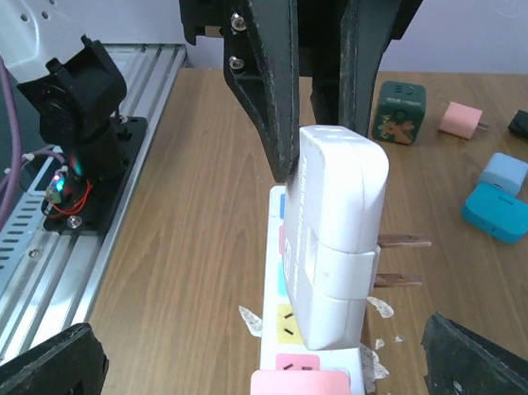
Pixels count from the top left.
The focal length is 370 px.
Teleop question: on the wrist feed, do I drive up or down to aim at the white adapter at <335, 190>? Answer: up
How far must the arm move sideways so the gripper is aligned with the white adapter at <335, 190> (meters)? Answer: right 0.017
Tell me the distance from the camera to the white adapter at <335, 190>. I need it in meters. Just the number. Answer: 0.091
